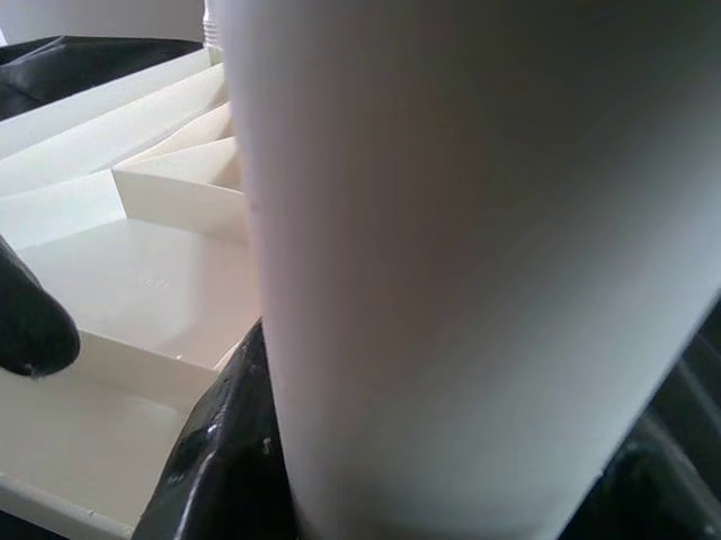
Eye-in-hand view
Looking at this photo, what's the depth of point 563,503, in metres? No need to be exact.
0.06 metres

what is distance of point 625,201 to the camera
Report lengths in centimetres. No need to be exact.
4 centimetres

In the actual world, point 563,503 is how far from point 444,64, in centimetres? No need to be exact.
6 centimetres

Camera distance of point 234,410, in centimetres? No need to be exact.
6 centimetres

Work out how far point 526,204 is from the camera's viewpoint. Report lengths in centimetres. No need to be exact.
4 centimetres

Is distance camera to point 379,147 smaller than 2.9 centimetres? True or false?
False

